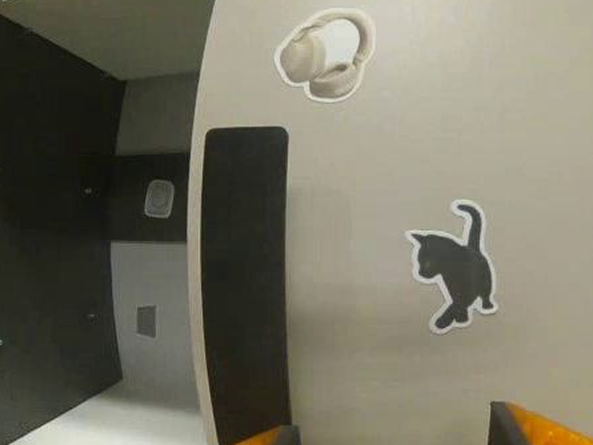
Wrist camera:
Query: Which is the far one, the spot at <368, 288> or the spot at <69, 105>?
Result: spot at <69, 105>
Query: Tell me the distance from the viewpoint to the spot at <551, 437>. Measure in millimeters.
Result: 99
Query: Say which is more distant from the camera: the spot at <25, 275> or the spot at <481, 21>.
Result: spot at <25, 275>
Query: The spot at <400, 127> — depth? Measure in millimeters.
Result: 173
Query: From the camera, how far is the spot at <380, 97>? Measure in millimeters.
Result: 174
